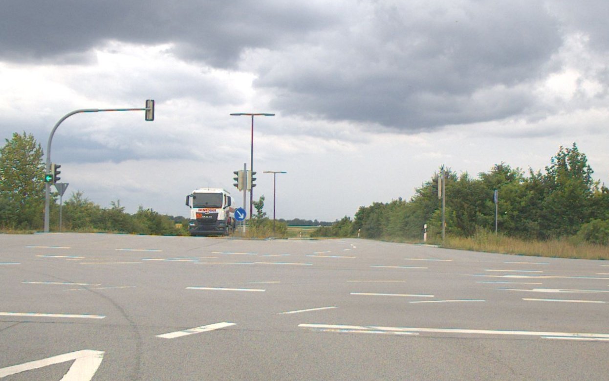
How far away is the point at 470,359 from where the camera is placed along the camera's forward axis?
321 inches

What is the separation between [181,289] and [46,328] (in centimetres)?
459

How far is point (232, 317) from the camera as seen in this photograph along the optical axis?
1061 cm

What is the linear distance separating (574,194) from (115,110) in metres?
24.1

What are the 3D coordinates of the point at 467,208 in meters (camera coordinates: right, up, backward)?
(9.21, -0.96, -44.42)

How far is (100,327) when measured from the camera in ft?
31.4

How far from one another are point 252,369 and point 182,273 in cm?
994

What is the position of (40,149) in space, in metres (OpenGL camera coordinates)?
(-15.44, 2.30, -46.39)

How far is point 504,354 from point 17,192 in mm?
41389

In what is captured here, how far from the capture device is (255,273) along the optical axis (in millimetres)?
17542

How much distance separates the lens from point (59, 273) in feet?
53.3

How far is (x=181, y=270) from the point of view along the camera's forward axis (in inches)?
692

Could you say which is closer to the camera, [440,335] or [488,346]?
[488,346]

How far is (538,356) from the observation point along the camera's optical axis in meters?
8.37

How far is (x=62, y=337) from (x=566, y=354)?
551 centimetres

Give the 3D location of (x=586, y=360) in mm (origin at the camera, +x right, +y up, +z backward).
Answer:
(2933, -1683, -8155)

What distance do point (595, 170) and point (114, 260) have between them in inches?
1234

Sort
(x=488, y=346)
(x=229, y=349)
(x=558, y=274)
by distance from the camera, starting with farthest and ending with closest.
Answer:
(x=558, y=274) → (x=488, y=346) → (x=229, y=349)

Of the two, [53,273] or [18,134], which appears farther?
[18,134]

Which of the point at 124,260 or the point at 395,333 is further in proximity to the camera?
the point at 124,260

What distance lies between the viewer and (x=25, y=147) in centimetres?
4566

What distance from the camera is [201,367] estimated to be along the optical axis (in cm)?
742

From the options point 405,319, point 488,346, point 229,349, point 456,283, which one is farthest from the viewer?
point 456,283
